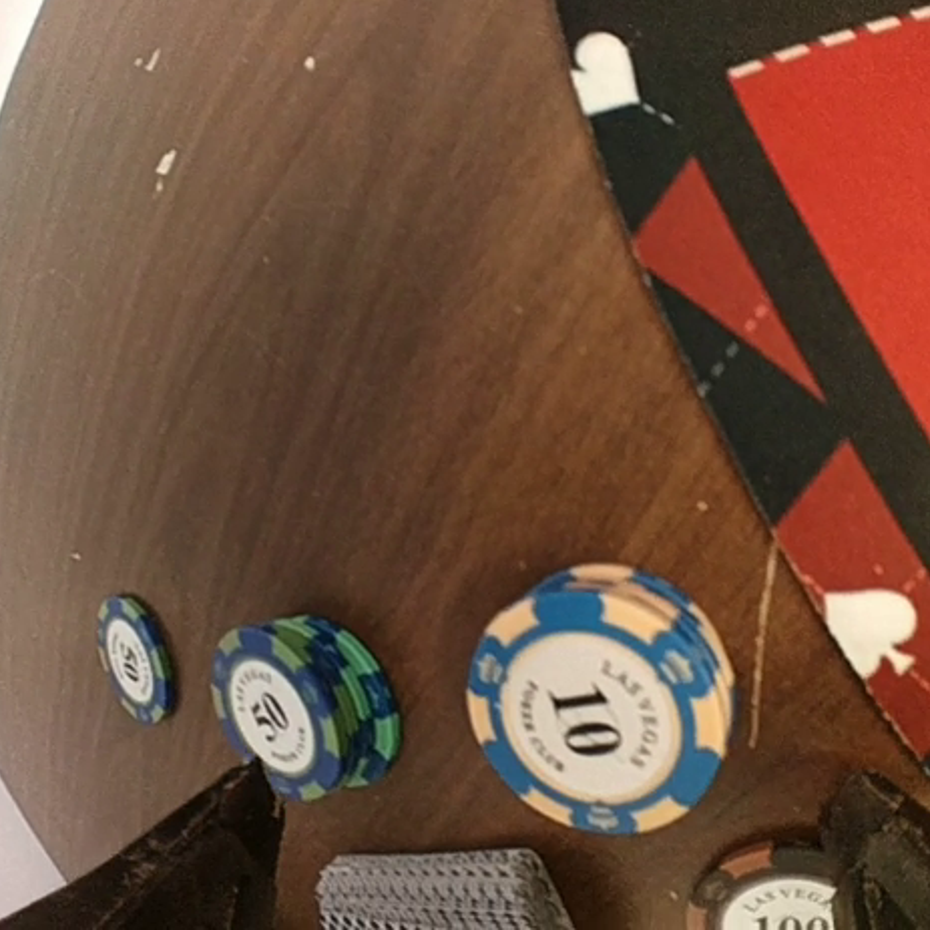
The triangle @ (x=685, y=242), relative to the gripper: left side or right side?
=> Right.
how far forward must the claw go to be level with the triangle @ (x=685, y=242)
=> Approximately 3.7 cm.
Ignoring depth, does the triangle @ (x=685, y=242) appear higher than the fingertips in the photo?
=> Yes.
